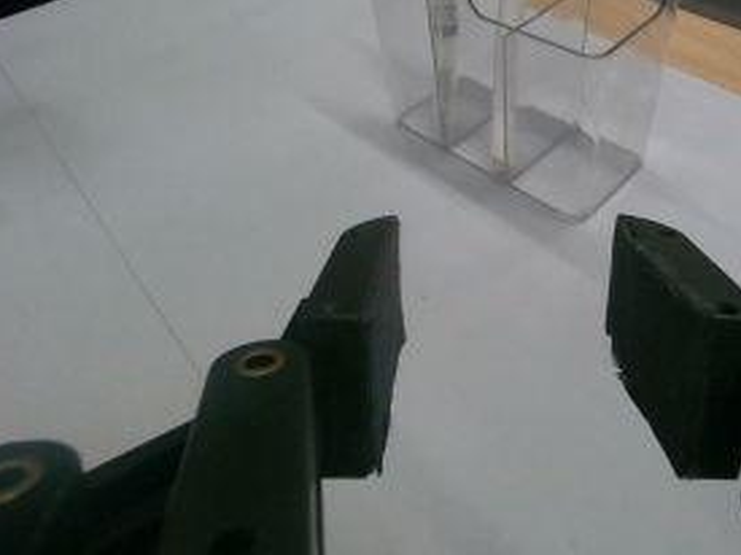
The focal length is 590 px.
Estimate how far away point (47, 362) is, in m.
0.24
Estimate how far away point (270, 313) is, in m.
0.24
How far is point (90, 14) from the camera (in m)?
0.45
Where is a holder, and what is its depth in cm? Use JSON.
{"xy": [526, 57], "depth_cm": 22.3}
